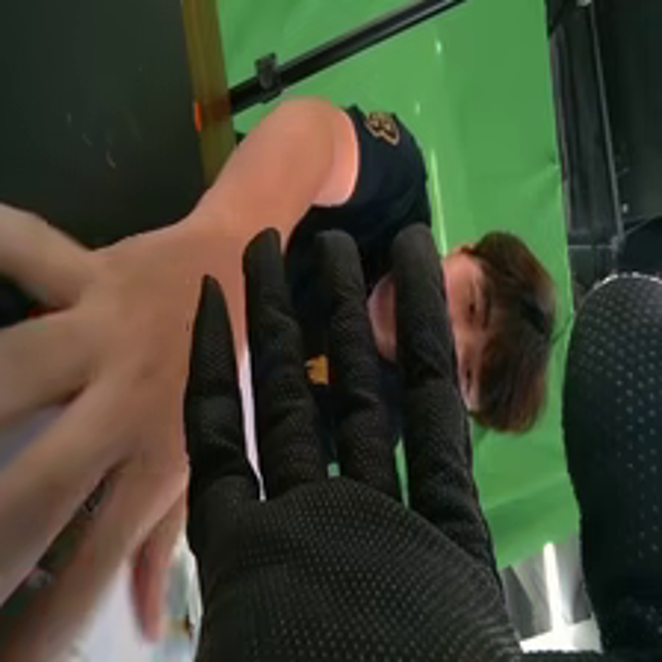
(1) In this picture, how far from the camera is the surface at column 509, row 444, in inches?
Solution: about 60.0in
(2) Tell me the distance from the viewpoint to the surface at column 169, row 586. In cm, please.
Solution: about 21.8cm
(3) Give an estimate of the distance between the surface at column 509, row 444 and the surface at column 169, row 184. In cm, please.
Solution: about 160.2cm
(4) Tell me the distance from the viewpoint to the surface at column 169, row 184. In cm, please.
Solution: about 28.7cm
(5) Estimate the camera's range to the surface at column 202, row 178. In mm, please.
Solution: about 357mm
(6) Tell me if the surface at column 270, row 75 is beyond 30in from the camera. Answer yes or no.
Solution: no
